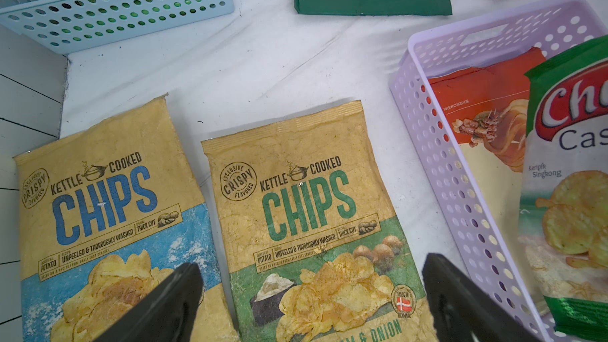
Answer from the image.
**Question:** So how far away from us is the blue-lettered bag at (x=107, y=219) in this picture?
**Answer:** It's roughly 0.261 m from the lens.

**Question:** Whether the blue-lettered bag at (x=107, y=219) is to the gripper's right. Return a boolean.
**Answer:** False

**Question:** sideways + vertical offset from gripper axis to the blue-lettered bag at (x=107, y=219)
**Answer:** Move the gripper 0.221 m to the left and 0.105 m down.

